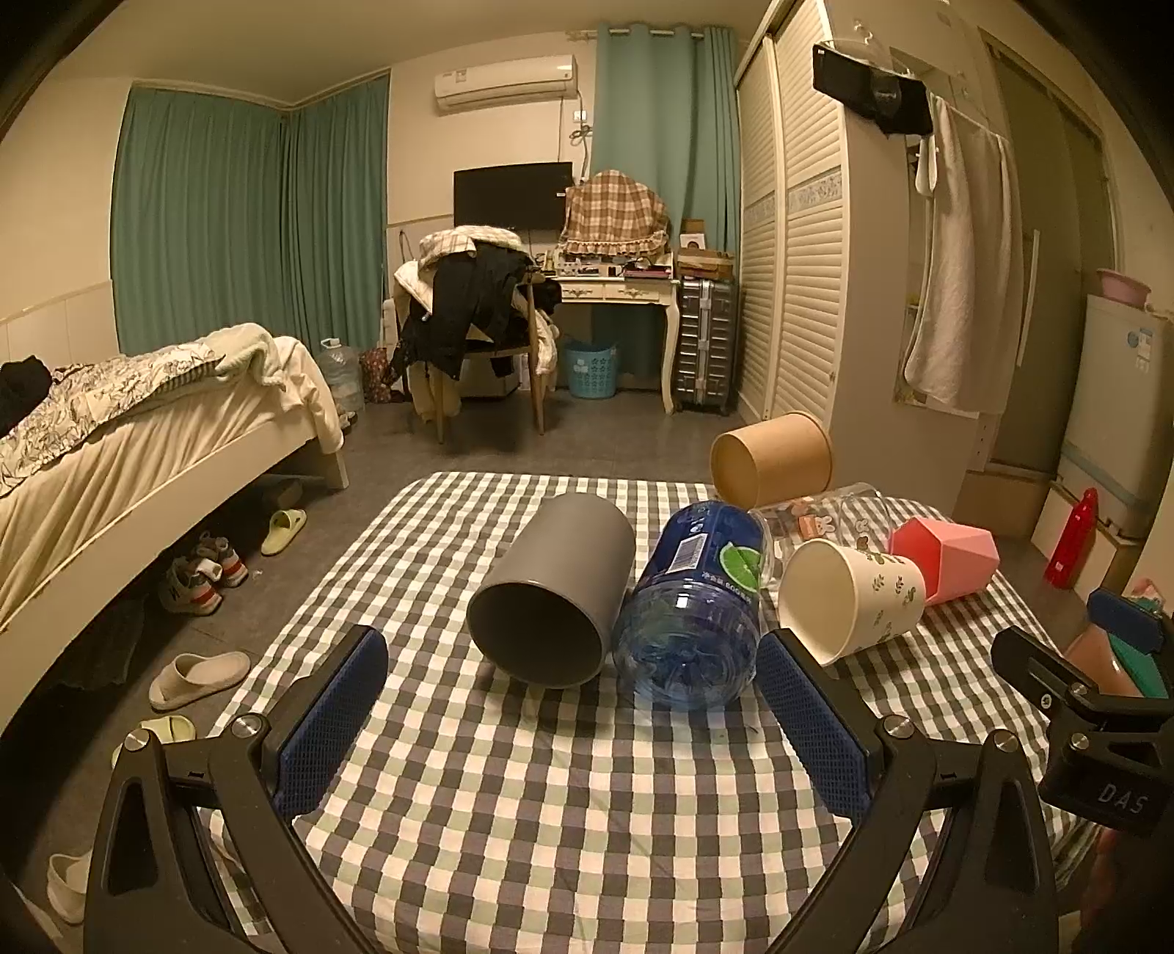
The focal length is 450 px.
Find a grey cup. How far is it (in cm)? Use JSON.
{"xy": [544, 610], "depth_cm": 25.8}
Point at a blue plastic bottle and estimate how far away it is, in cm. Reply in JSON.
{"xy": [687, 630], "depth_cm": 18.3}
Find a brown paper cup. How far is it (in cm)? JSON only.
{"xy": [780, 459], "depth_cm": 34.4}
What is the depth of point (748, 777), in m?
0.167
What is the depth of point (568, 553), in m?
0.219
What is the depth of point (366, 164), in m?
2.264
